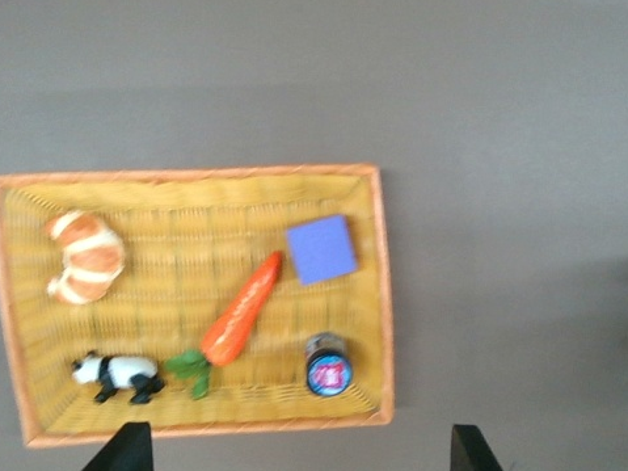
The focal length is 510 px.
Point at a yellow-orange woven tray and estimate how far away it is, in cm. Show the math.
Pixel: (196, 230)
Endpoints: (0, 312), (389, 286)
Size in pixels = √((389 − 0)² + (312 − 286)²) = 390 px
Real size ≈ 40.1 cm
Distance = focal length × real size ÷ size in pixels = 510 × 40.1 ÷ 390 = 52.4 cm
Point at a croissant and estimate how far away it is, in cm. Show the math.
Pixel: (95, 253)
Endpoints: (83, 212), (87, 301)
Size in pixels = √((87 − 83)² + (301 − 212)²) = 89 px
Real size ≈ 9.5 cm
Distance = focal length × real size ÷ size in pixels = 510 × 9.5 ÷ 89 = 54.4 cm
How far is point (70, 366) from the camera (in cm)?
57.6
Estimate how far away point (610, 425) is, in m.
0.66
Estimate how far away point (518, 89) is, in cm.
59.5
